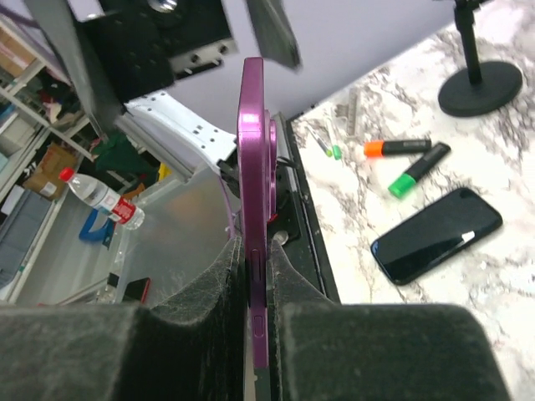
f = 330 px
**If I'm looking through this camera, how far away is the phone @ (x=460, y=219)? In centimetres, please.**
Roughly 40.5 cm.

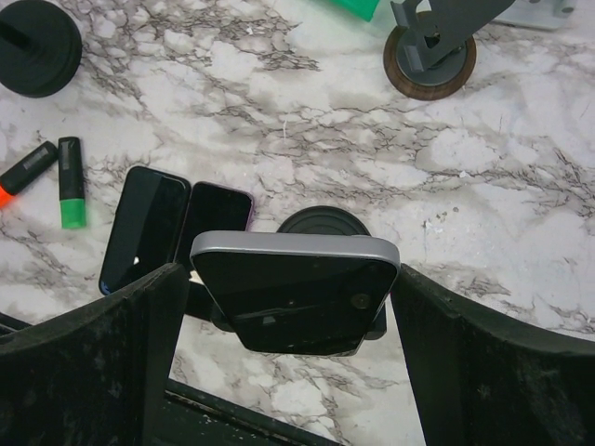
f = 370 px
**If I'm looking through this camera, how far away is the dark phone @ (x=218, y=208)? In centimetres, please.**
Roughly 39.2 cm.

